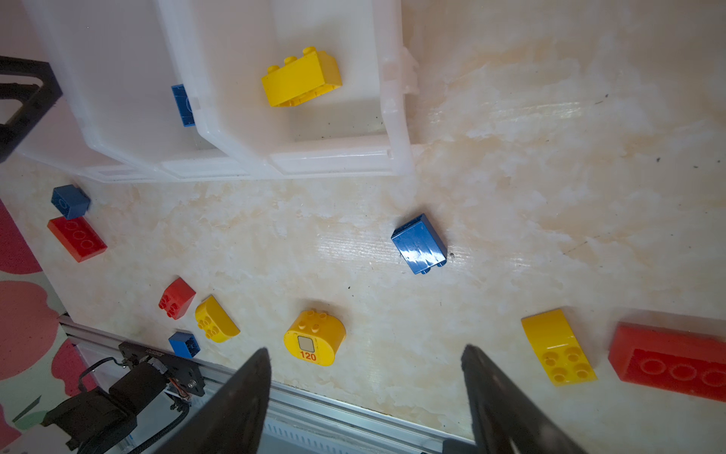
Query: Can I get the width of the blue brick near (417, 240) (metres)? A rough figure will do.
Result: ~0.03 metres
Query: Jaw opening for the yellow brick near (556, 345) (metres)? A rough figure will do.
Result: ~0.03 metres
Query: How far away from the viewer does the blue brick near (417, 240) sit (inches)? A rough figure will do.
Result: ~8 inches
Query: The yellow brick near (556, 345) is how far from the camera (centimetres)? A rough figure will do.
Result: ~20 centimetres
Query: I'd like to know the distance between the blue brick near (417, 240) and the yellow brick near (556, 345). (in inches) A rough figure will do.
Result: ~5 inches
